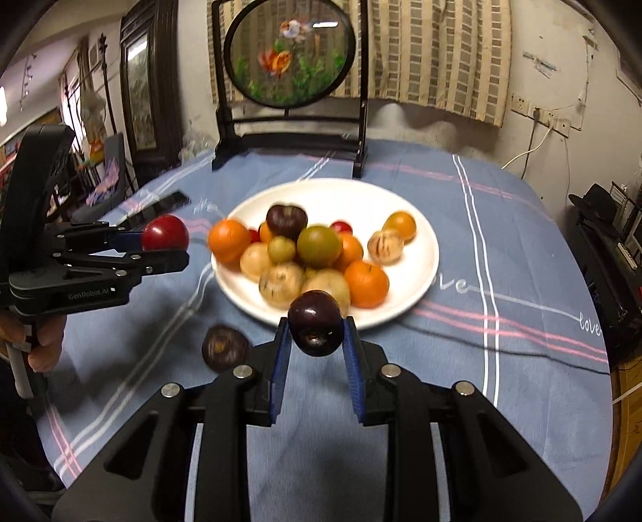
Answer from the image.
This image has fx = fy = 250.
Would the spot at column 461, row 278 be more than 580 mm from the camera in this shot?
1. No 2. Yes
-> 1
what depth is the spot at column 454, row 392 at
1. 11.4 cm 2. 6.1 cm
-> 2
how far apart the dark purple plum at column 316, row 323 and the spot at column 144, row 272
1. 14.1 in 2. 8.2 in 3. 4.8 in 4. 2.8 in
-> 3
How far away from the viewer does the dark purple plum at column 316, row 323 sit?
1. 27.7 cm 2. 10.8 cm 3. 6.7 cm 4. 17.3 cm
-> 2
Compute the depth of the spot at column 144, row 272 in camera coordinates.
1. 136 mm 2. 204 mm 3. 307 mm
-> 1
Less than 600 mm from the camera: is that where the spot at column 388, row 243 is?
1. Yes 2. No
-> 1
